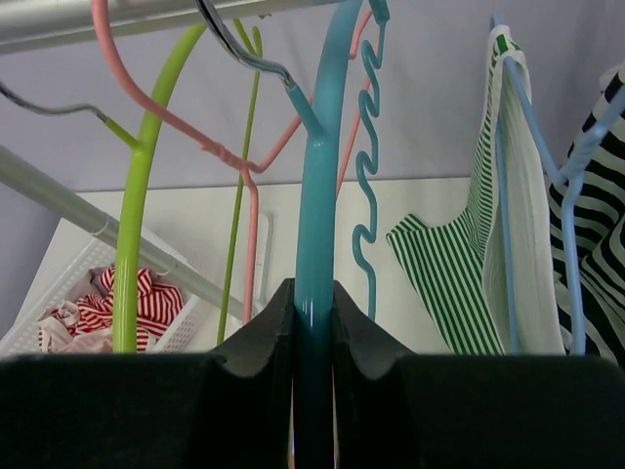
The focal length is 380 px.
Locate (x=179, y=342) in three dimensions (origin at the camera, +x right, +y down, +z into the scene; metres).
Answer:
(-0.217, 0.164, 0.601)

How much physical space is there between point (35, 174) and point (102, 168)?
578 millimetres

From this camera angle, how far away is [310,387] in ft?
0.336

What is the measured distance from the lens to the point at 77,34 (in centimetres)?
13.0

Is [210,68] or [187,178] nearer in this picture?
[210,68]

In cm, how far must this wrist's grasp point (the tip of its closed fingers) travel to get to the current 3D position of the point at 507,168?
19.7

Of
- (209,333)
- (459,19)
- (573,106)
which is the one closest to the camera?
(459,19)

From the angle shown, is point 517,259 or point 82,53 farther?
point 82,53

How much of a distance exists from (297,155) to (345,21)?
49.6 cm

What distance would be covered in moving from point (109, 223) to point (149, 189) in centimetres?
55.2

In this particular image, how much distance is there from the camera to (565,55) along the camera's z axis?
406mm

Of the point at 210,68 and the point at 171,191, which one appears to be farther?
the point at 171,191

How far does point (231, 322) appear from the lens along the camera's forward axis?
0.630 metres

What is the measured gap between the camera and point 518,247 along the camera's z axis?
0.806 ft

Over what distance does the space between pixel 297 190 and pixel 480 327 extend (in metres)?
0.386

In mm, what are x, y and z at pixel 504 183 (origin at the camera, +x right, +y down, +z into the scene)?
(137, -40, 277)

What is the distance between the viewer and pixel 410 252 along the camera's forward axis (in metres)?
0.591

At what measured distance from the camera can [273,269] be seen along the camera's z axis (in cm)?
65.3

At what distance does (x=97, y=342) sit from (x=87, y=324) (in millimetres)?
36

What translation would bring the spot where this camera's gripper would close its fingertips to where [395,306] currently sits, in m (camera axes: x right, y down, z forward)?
(0.120, 0.081, 0.419)

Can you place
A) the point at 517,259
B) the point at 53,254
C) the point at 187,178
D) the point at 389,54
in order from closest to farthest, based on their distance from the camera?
the point at 517,259, the point at 389,54, the point at 187,178, the point at 53,254

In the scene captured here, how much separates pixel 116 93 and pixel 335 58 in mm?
530

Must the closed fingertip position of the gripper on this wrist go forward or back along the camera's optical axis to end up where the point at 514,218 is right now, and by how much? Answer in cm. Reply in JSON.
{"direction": "forward", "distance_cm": 10.6}

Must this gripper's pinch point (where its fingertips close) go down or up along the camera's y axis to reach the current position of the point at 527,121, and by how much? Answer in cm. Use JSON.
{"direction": "up", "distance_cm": 9.1}

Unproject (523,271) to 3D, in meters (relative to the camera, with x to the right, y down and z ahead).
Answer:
(0.125, 0.020, 0.230)

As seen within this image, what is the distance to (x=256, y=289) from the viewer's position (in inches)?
24.77

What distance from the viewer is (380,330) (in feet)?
0.308
